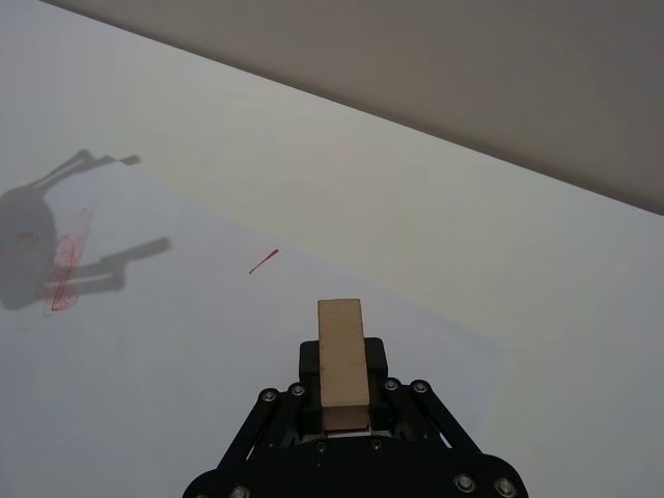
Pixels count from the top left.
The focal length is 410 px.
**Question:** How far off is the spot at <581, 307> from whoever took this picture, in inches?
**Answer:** 7.9

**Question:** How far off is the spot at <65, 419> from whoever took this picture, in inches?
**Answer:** 6.7

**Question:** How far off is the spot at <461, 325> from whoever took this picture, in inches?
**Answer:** 7.6

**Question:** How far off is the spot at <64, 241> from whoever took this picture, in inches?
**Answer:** 8.7

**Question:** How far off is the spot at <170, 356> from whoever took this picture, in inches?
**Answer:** 7.2

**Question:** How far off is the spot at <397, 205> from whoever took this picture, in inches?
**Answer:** 9.3

